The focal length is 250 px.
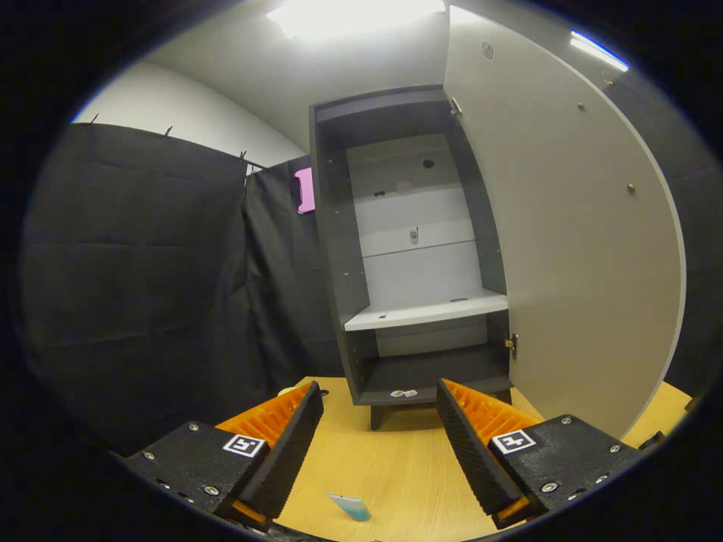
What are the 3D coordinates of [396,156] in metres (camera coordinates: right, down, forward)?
(0.108, -0.437, 0.735)

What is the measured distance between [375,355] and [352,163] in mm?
706

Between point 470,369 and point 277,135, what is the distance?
312.3 centimetres

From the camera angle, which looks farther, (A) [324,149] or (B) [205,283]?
(B) [205,283]

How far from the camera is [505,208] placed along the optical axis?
0.348 m

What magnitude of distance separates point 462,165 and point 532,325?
1.738 ft

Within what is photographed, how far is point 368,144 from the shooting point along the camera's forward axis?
29.20 inches

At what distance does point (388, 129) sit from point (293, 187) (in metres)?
0.774

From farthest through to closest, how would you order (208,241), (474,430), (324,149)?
(208,241) > (324,149) > (474,430)

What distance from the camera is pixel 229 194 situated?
1.235 m

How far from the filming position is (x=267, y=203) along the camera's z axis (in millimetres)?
1244

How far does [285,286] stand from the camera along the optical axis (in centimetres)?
107.4

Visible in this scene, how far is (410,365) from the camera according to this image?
0.585m

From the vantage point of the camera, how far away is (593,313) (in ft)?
0.538

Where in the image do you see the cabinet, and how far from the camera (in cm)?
(413, 248), 70.2 cm

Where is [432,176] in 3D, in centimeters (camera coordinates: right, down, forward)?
(21.7, -34.5, 70.4)

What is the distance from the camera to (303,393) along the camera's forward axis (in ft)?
0.410

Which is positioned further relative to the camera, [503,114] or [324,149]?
[324,149]
